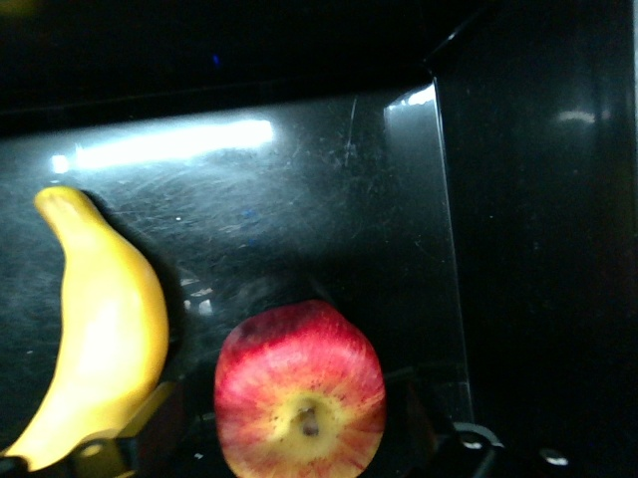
[request] Straight-line distance, gripper fingertips to the apple at (300, 391)? Roughly is fine.
[reply] Approx. 4 cm.
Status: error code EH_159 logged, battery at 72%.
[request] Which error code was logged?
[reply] EH_159
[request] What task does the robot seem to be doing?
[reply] Picking fruit from a bin
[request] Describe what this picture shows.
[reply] A yellow banana and a red and yellow apple lie in a dark, shiny, scratched bin, with parts of a gripper at the bottom edge.
